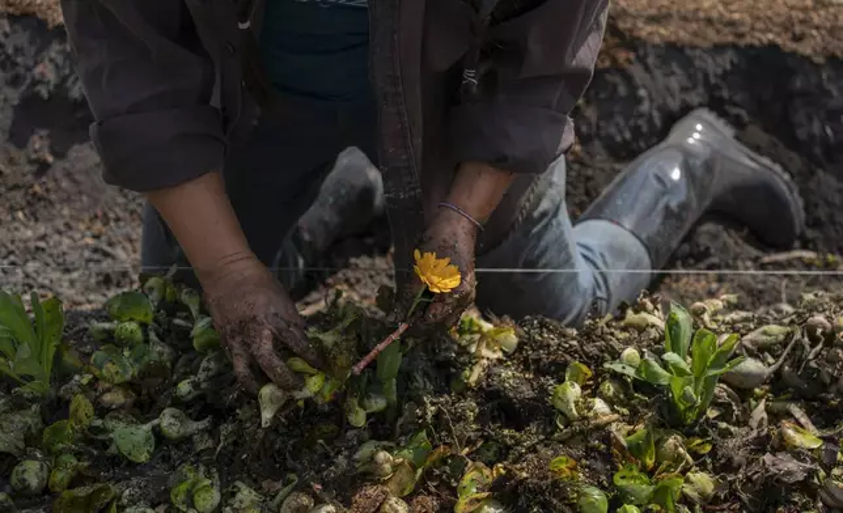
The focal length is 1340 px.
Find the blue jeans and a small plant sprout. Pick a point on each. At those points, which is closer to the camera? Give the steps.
Blue jeans: at (511, 266), depth ≈ 176.3 cm
Small plant sprout: at (686, 365), depth ≈ 139.5 cm
Comparison: 139.5 < 176.3
Closer to the camera: small plant sprout
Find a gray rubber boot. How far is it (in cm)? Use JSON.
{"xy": [700, 190], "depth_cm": 207.7}
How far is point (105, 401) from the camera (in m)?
1.405
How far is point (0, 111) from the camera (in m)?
2.117
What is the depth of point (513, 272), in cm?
176.5
